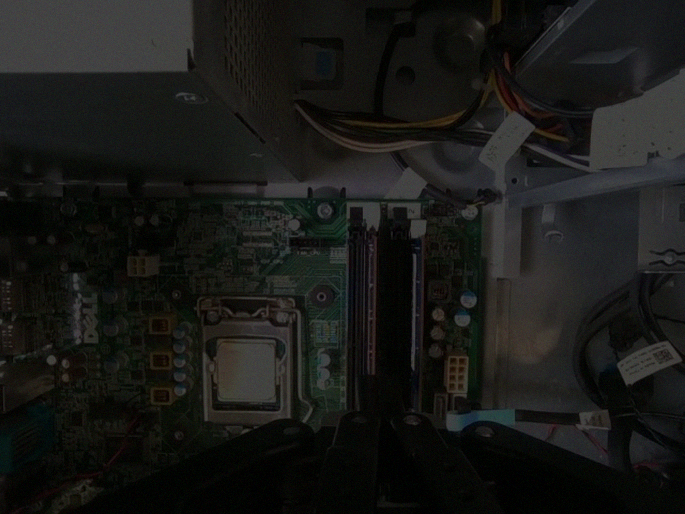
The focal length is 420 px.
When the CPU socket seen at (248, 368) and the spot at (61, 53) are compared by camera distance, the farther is the CPU socket seen at (248, 368).
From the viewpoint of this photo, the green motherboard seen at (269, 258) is 21.5 cm away.
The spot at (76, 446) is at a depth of 22.4 cm.
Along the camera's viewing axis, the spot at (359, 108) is 21.7 cm out.
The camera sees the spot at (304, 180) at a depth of 22.1 cm.
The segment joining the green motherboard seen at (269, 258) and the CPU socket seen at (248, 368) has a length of 5.7 cm.
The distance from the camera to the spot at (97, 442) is 22.3 cm.
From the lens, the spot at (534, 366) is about 23.3 cm away.
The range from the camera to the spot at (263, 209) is 21.3 cm.
